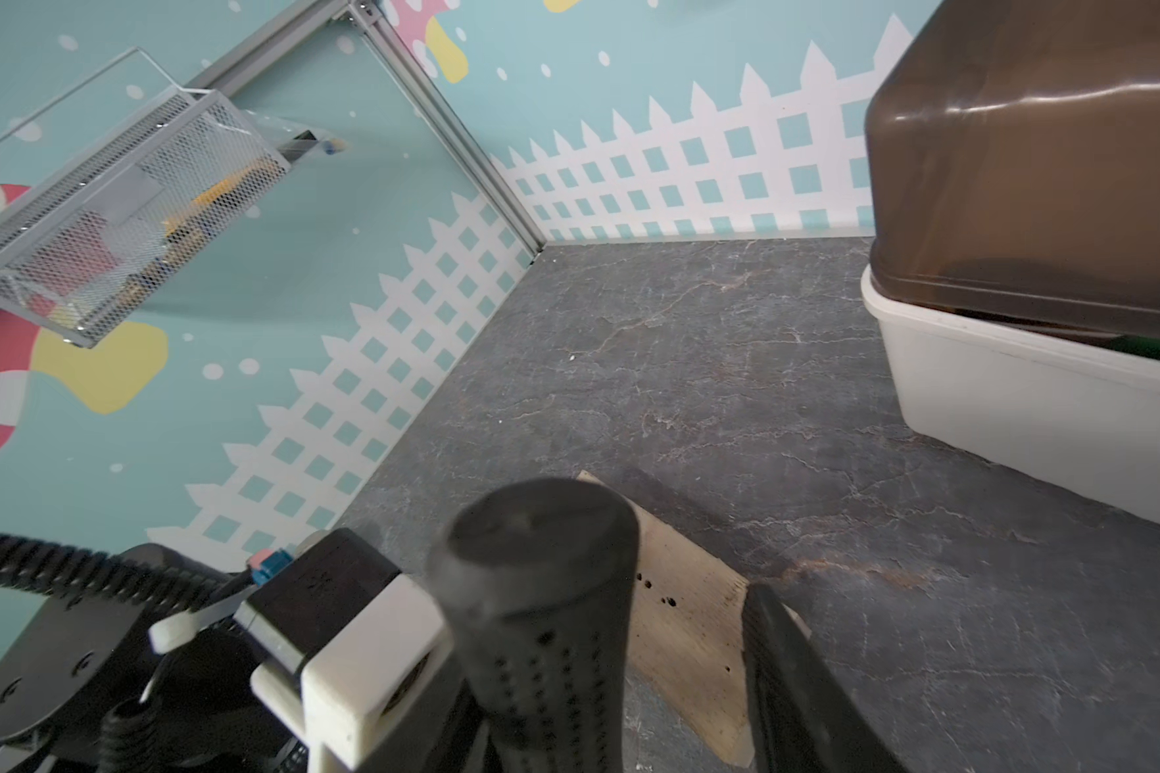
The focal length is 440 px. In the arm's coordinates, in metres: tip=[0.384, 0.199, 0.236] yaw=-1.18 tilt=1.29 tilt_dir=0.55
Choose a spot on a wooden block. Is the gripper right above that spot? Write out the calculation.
Wooden block: pixel (690, 593)
Spot straight below the gripper: (836, 770)
Gap right in the image ≈ -0.055 m
Gap up in the image ≈ 0.081 m
Image right, in the arm's axes = (cos(yaw), sin(yaw)) = (cos(-1.18), sin(-1.18)) = (0.381, -0.925)
Image up, in the arm's axes = (-sin(yaw), cos(yaw)) = (0.925, 0.381)
Move = gap right × image right + gap up × image up = -0.055 × (0.381, -0.925) + 0.081 × (0.925, 0.381) = (0.054, 0.082) m
Target = tip + move = (0.384, 0.199) + (0.054, 0.082) = (0.438, 0.281) m
Length of the move = √(0.054² + 0.082²) = 0.098 m
Lined up (within 0.02 m)? 0.098 ≥ 0.02, so no
